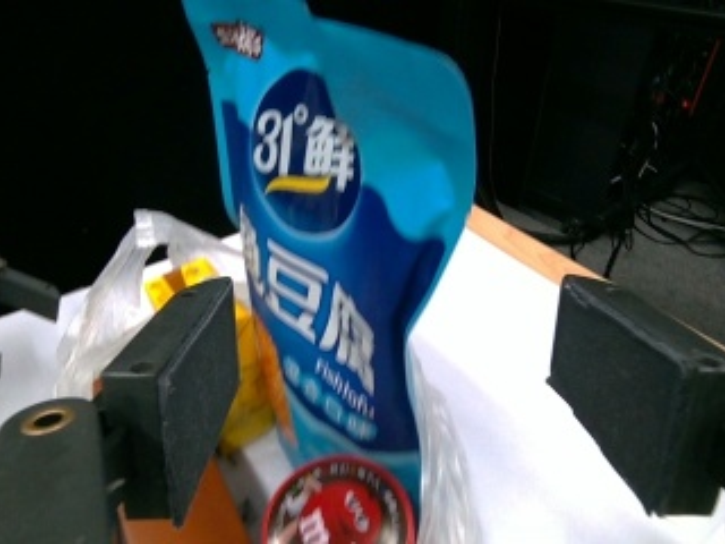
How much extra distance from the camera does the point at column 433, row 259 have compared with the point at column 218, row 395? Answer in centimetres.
I'd say 6.2 centimeters.
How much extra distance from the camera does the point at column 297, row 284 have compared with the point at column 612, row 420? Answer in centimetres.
I'd say 13.6 centimeters.
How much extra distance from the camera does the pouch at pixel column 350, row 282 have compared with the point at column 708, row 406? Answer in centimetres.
I'd say 12.2 centimeters.
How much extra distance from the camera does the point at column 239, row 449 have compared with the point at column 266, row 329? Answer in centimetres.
I'd say 6.4 centimeters.
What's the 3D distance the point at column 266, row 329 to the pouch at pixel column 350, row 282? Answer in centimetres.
Somewhere around 8.1 centimeters.
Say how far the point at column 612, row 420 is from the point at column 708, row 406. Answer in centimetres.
Somewhere around 1.7 centimeters.
